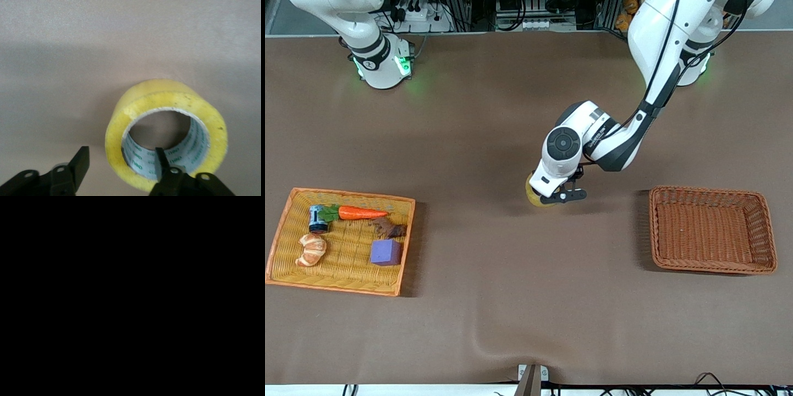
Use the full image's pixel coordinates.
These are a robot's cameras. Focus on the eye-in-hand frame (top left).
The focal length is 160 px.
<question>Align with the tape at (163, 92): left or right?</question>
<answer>right</answer>
